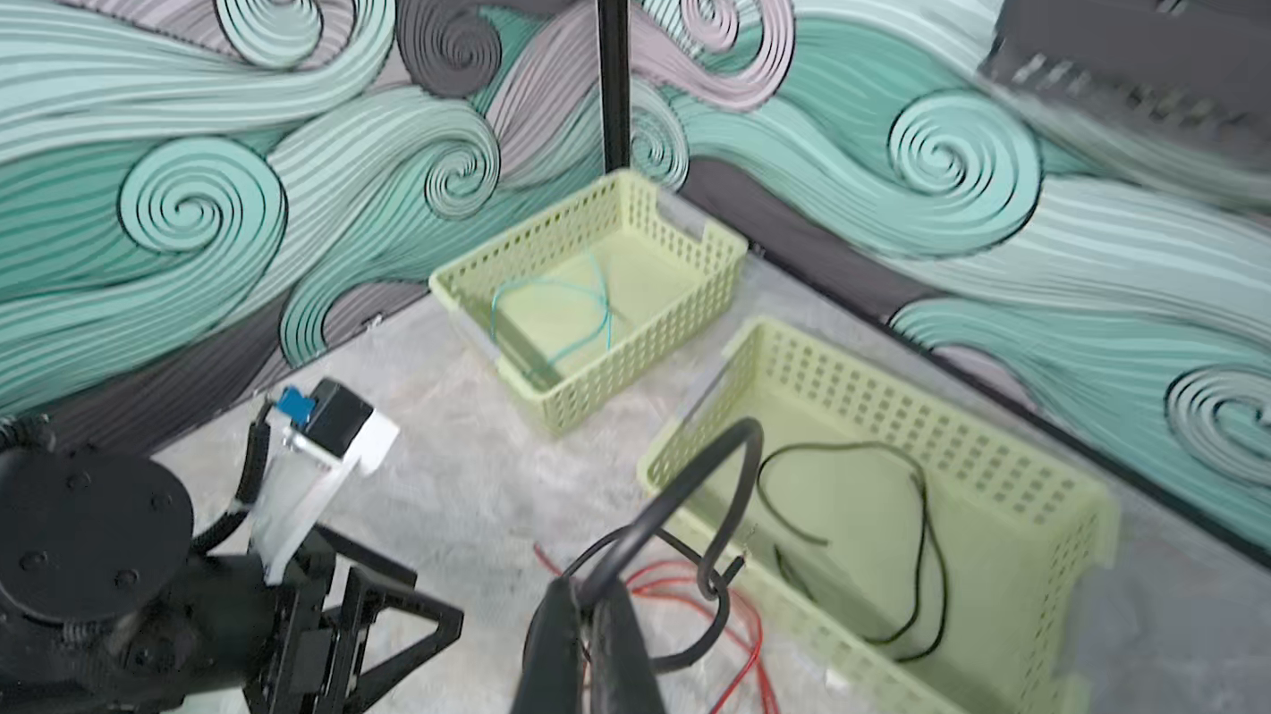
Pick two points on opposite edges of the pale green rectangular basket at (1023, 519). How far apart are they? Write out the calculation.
Physical size ≈ 21.9 cm
Edges: (823, 662), (989, 425)
Size in the image = √((989 − 823)² + (662 − 425)²) = 289 px
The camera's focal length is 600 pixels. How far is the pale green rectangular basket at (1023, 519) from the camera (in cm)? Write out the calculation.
Depth = focal length × physical size ÷ size in the image = 600 × 21.9 ÷ 289 = 45.5 cm
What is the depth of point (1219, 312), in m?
0.457
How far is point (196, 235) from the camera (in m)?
0.582
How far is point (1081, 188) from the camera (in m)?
0.492
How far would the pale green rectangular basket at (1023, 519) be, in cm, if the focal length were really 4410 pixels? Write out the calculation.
Depth = focal length × physical size ÷ size in the image = 4410 × 21.9 ÷ 289 = 334.2 cm
